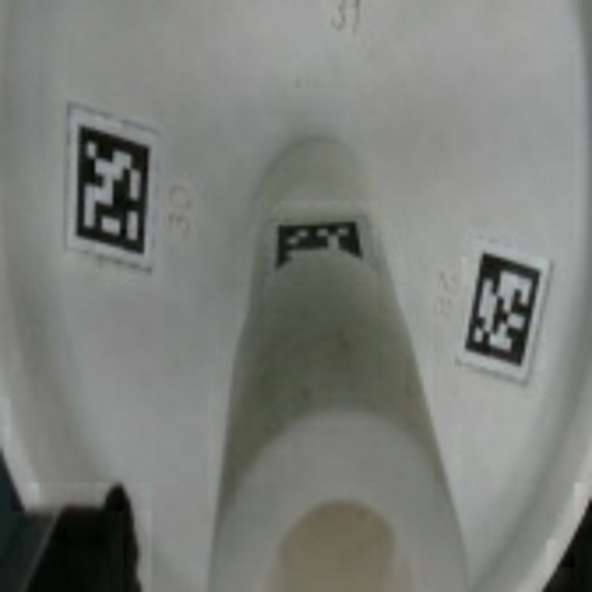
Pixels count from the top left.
- Tell me the distance from the viewpoint to the surface at x=206, y=22.
1: 48.5 cm
2: 28.0 cm
3: 9.3 cm
4: 16.1 cm
- 4
- If you stretched a string from the surface at x=576, y=8 straight to the surface at x=558, y=259, how long would it be?
1: 6.5 cm
2: 4.6 cm
3: 9.4 cm
4: 3.2 cm
- 2
- how far away is the surface at x=558, y=259 from the camera in this shot
1: 31.5 cm
2: 55.3 cm
3: 17.9 cm
4: 97.1 cm
- 3
- Depth of the surface at x=431, y=361 from the viewer?
1: 18.8 cm
2: 9.5 cm
3: 37.3 cm
- 1
- I'd like the distance from the camera to the surface at x=135, y=125.
1: 4.5 cm
2: 2.3 cm
3: 16.8 cm
4: 8.7 cm
- 3
- Camera distance of the surface at x=576, y=8?
1: 10.6 cm
2: 24.2 cm
3: 16.0 cm
4: 36.5 cm
- 3
